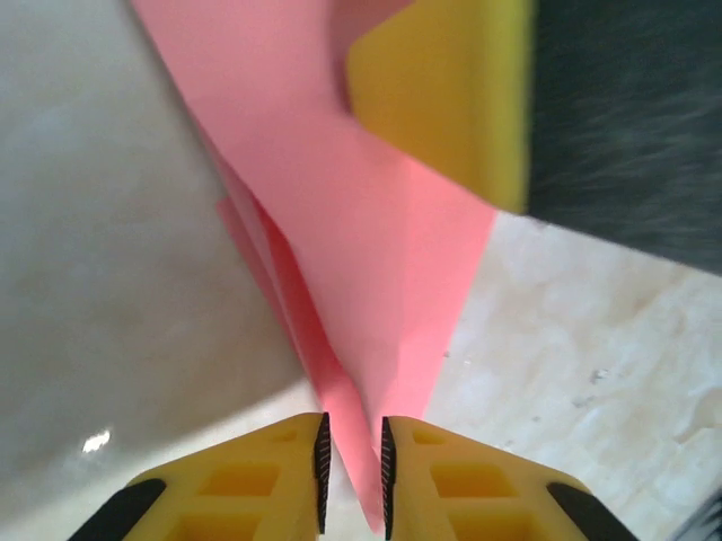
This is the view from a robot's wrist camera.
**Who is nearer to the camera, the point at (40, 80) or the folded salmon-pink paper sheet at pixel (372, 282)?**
the point at (40, 80)

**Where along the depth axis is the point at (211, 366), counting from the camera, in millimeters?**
95 mm

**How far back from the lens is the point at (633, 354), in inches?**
6.6 in

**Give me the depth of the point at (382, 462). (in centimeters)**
9.4 cm

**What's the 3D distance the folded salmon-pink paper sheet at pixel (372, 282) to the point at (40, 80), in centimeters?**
7.3 cm

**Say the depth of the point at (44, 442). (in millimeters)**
85 mm

